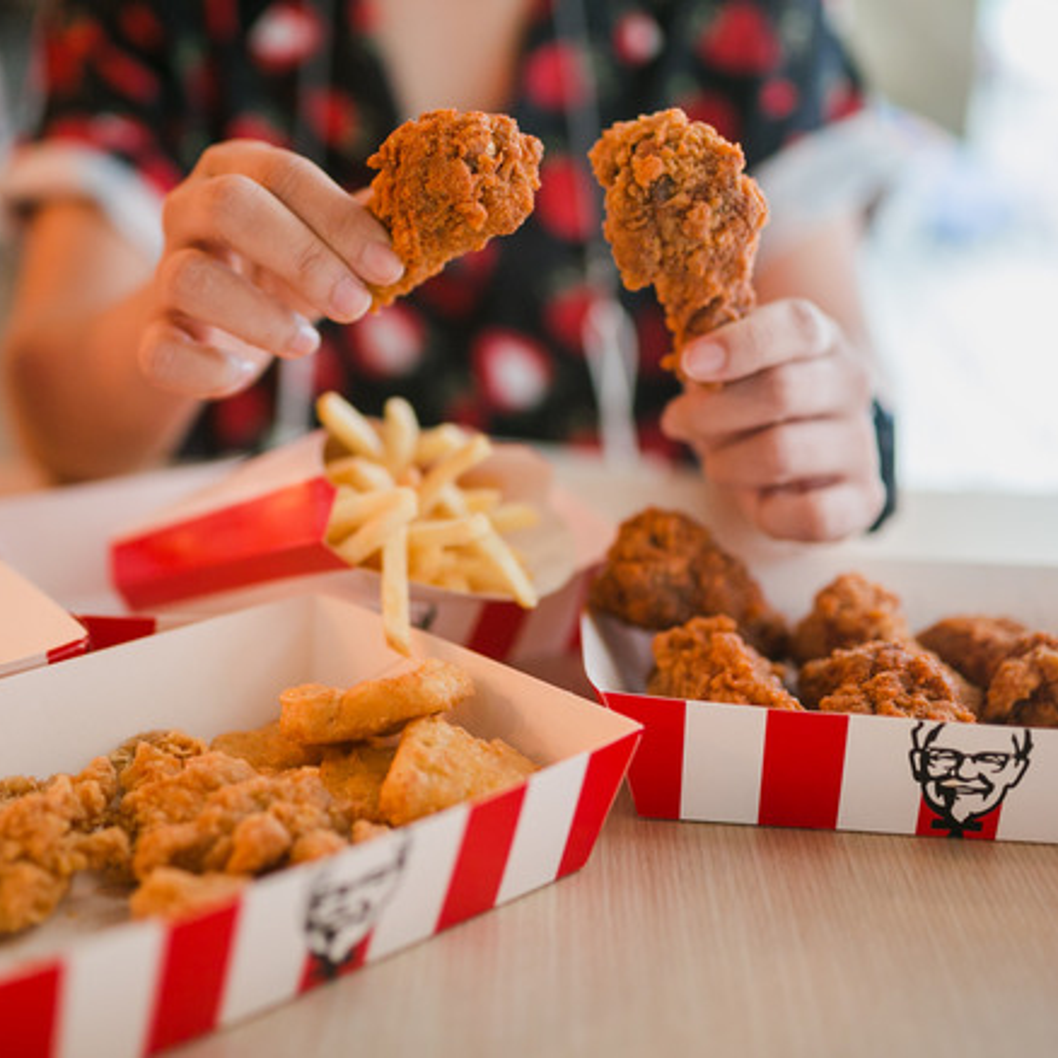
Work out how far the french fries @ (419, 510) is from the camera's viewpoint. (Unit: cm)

59.9 cm

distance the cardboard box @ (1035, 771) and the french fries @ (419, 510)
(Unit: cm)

19.6 cm

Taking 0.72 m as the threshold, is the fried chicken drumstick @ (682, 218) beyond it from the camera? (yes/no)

No

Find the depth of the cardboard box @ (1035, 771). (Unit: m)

0.511 m

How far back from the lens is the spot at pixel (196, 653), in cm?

54.2 cm

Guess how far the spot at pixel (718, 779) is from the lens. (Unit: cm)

52.5 cm

